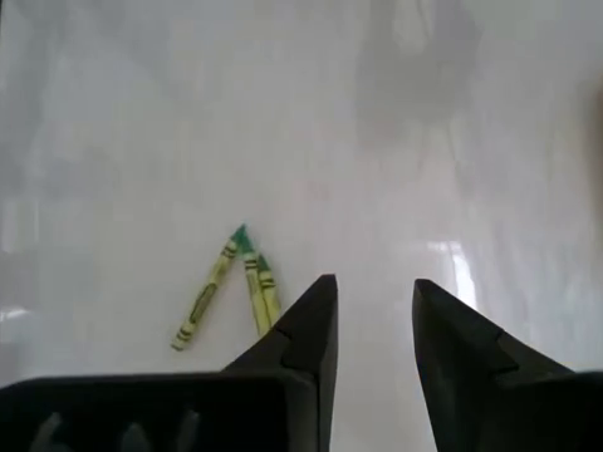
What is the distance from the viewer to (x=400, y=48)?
31.2cm

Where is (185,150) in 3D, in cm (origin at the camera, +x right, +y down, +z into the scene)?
(-8.6, -5.7, 31.1)

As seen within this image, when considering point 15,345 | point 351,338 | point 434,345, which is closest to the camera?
point 434,345

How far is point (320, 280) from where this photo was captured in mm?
102

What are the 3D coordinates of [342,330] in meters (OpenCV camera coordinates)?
(0.027, 0.067, 0.260)

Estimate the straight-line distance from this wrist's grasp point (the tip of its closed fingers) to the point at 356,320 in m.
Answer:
0.160

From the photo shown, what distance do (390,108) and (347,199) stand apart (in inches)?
3.07

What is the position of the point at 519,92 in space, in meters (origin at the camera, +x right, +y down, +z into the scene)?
(0.164, -0.101, 0.291)

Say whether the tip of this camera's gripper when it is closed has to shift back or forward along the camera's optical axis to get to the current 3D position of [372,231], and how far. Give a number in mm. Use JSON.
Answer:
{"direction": "forward", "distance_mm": 169}

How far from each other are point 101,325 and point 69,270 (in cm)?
4.7

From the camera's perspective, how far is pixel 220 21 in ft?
1.105

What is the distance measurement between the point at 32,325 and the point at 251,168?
0.604 feet

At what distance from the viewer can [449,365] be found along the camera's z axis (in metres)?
0.075

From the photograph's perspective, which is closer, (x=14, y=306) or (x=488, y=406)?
(x=488, y=406)

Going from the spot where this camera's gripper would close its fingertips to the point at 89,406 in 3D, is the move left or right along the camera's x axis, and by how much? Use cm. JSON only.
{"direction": "left", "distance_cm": 3.9}

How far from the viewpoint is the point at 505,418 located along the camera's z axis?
0.056 m

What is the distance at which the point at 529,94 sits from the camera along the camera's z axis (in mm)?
290

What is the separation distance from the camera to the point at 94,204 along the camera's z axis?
310mm

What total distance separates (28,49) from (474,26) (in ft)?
1.195

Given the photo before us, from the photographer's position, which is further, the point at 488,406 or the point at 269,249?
the point at 269,249

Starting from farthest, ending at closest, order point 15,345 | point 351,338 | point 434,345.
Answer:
point 15,345 > point 351,338 > point 434,345

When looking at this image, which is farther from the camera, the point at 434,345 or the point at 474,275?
the point at 474,275

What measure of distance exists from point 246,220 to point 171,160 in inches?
2.99

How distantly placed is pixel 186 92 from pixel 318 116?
0.106m

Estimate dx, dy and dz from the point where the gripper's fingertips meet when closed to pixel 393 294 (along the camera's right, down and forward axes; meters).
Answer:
(0.040, 0.026, 0.155)

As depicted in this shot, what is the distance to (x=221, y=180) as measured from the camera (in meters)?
0.301

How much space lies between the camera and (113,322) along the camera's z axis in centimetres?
28.4
